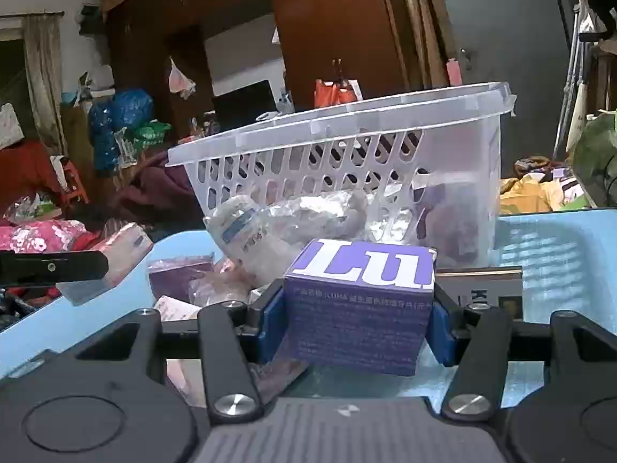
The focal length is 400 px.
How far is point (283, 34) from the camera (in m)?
2.530
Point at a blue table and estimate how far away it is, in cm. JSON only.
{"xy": [600, 264], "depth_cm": 24.3}
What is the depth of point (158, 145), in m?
2.965
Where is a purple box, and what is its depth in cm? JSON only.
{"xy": [362, 307], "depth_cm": 11.7}
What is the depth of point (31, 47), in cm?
267.8
